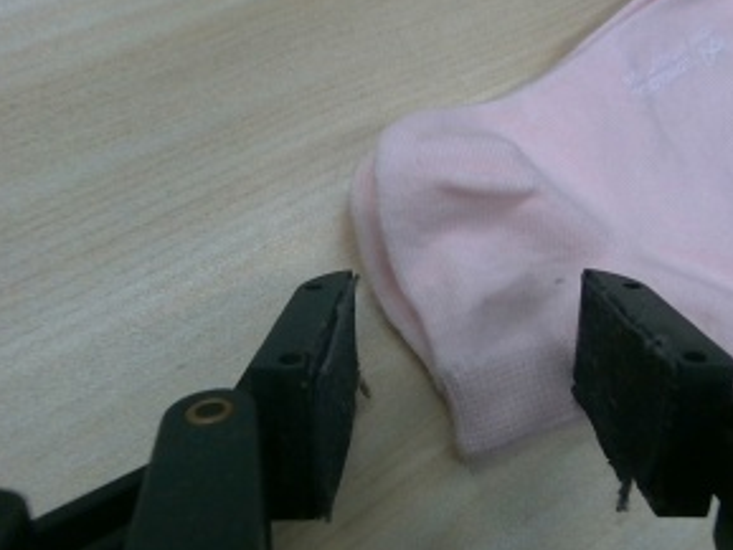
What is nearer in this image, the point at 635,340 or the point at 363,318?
the point at 635,340

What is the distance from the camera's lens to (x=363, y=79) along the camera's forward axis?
0.132 m

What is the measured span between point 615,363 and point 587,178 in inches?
2.54

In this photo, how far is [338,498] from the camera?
0.351ft

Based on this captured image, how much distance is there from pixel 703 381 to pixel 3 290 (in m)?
0.116

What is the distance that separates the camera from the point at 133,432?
104mm

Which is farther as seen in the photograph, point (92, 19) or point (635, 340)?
point (92, 19)

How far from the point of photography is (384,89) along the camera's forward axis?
13.2cm

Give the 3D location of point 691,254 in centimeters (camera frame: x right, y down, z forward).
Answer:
(7.5, -0.5, 11.9)

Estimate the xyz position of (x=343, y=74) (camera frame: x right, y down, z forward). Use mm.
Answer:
(-5, -47, 131)

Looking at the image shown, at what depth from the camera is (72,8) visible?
0.126 meters

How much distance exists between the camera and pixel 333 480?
7.7 centimetres

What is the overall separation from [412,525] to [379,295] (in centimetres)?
4.6

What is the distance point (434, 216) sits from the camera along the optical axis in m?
0.102

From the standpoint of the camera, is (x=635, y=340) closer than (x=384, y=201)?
Yes

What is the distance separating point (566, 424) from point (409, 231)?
53mm

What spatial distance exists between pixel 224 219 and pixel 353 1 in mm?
66

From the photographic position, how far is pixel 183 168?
0.119 meters

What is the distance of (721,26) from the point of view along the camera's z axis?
0.153 metres

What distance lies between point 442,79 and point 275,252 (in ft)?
0.198

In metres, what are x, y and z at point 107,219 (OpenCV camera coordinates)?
(-0.050, -0.011, 0.114)
